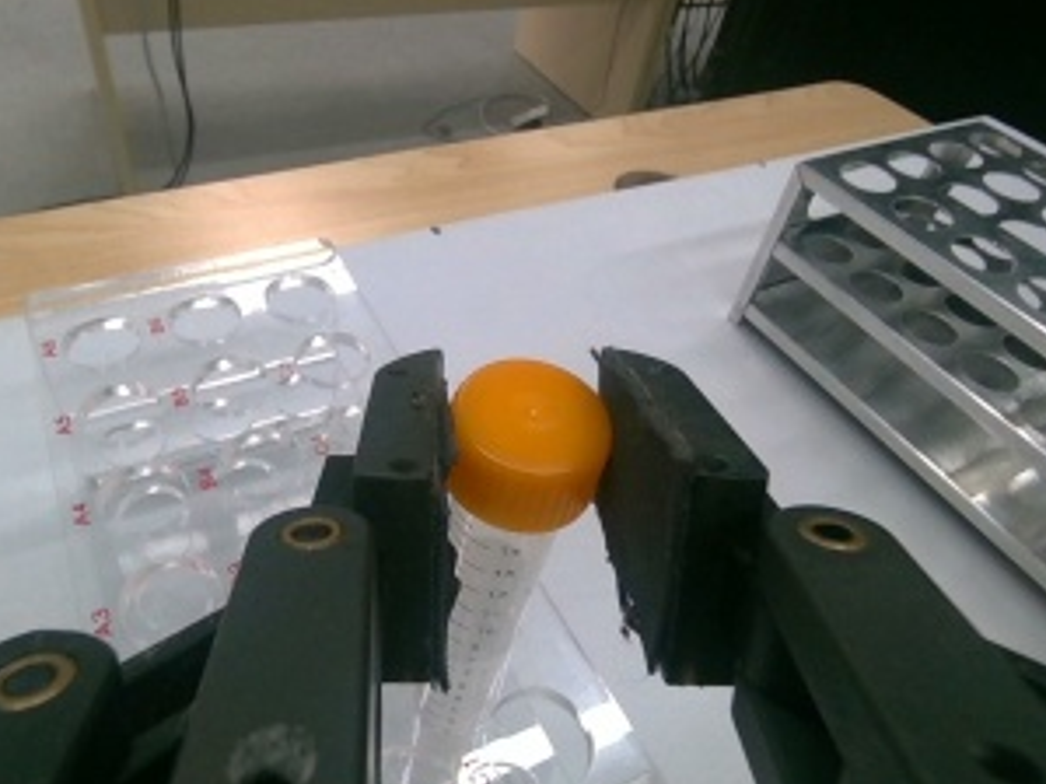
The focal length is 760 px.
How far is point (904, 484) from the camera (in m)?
0.263
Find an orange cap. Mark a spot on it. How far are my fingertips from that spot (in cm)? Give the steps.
Where the fingertips would meet: pixel (511, 419), depth ≈ 11.2 cm
Orange cap: pixel (529, 414), depth ≈ 8.6 cm
Forward = object depth − fingertip depth = 8.6 − 11.2 = -2.6 cm
Right of the fingertips ≈ 0.0 cm
Down from the fingertips ≈ -0.1 cm
Distance = √(forward² + right² + down²) = √((-2.6)² + 0.0² + (-0.1)²) = 2.6 cm
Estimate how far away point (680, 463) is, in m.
0.071
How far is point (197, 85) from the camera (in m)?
1.876
